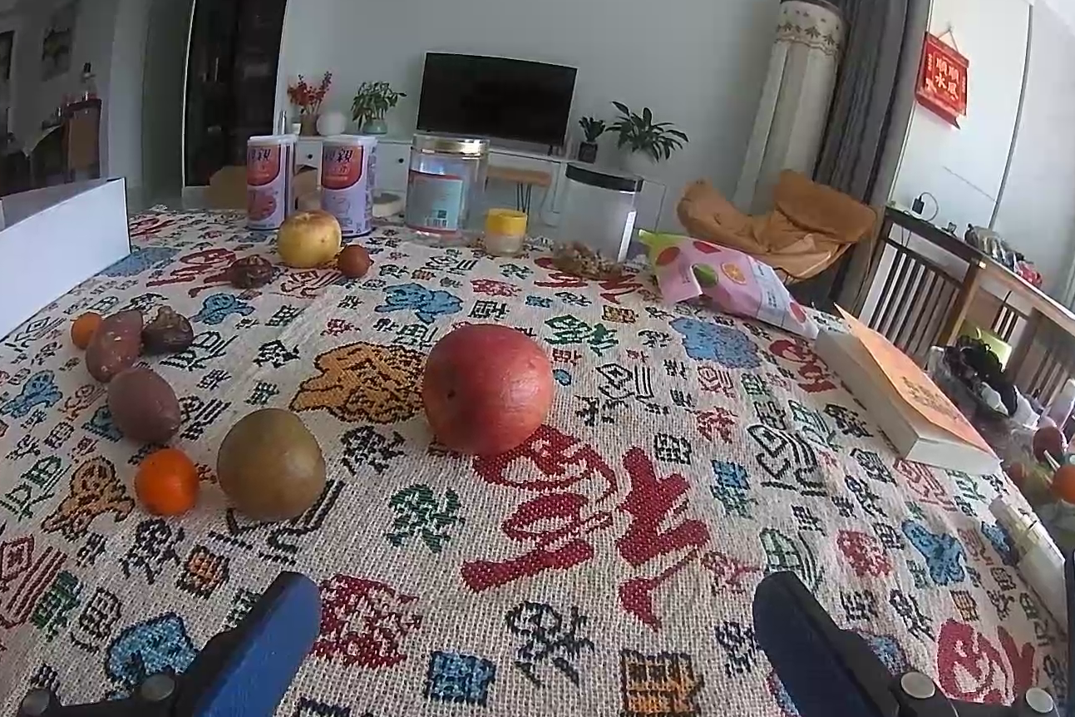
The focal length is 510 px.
**Question:** Estimate the red apple's real width, not how big it looks in the image. Answer in mm.
**Answer:** 66 mm.

**Question:** Who's farther from the camera here, the patterned tablecloth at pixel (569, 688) or the red apple?
**Answer:** The red apple.

